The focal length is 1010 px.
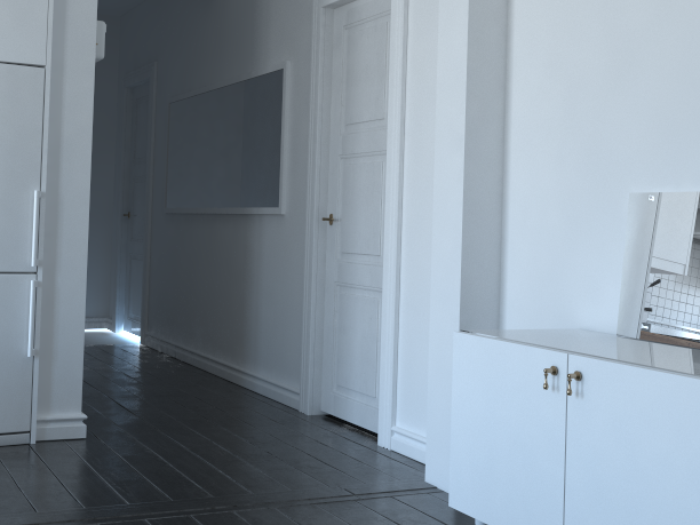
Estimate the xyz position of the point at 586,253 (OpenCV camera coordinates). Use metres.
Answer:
(0.88, -0.04, 3.84)

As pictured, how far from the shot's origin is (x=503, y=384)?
3.35 m

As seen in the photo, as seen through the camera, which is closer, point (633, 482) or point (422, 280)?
point (633, 482)

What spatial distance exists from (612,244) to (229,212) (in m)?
3.73

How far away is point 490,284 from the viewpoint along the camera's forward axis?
427 cm

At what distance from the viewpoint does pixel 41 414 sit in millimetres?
4866

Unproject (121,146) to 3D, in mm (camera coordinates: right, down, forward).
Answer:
(-2185, -1105, 9478)

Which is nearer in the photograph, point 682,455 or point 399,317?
point 682,455

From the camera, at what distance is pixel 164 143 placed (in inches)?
331

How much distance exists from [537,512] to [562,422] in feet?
1.03

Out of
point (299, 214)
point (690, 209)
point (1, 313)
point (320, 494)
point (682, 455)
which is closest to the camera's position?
point (682, 455)

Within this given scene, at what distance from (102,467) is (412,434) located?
4.76 feet

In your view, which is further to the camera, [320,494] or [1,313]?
[1,313]

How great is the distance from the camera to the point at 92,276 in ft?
32.0

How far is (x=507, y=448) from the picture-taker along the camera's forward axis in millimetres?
3334

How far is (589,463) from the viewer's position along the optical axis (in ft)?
9.83

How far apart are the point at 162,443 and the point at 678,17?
3.05m

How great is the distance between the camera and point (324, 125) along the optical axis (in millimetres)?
5792

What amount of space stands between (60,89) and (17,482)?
189 centimetres

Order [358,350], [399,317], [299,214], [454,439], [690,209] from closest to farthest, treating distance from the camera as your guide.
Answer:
1. [690,209]
2. [454,439]
3. [399,317]
4. [358,350]
5. [299,214]

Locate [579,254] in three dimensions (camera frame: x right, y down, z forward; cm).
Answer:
(86, -3, 387)

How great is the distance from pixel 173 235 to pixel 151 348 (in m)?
1.06

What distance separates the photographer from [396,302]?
500 centimetres
